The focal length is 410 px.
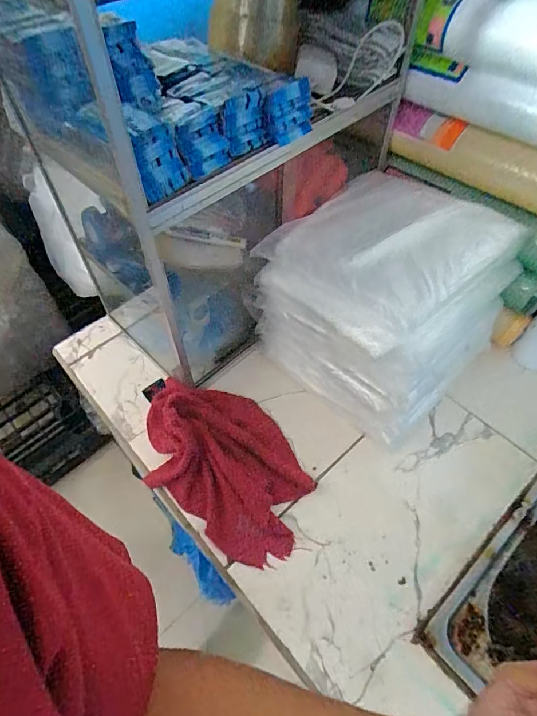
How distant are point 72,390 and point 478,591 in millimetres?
1242

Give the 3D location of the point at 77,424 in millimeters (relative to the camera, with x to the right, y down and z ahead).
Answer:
(-632, 222, 1309)

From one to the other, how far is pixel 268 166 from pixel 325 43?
22.0 centimetres

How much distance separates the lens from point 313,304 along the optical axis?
0.50 metres

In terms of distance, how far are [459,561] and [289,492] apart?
0.695 ft

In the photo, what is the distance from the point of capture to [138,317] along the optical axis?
2.319 feet

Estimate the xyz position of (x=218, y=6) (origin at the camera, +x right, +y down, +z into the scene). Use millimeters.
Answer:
(-56, -389, 456)

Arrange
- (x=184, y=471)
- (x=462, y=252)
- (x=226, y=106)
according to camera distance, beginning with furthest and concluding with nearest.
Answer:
(x=184, y=471) → (x=462, y=252) → (x=226, y=106)

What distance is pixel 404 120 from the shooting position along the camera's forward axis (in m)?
0.55

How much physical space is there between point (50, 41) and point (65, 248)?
1.342 feet

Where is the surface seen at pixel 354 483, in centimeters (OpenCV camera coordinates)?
(11.1, 16.5, 53.6)

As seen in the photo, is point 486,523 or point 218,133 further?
point 486,523

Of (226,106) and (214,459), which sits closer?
(226,106)

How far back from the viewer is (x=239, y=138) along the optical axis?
39.4 centimetres

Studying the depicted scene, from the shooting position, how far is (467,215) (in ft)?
1.64

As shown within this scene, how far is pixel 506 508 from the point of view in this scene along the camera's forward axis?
1.715ft

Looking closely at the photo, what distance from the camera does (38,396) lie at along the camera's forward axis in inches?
51.47

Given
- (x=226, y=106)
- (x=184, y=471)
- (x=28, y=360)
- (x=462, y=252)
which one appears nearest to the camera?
(x=226, y=106)

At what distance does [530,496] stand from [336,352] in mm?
310

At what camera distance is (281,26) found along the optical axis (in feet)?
1.58

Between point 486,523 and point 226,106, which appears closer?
point 226,106

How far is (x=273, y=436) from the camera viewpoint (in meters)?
0.55
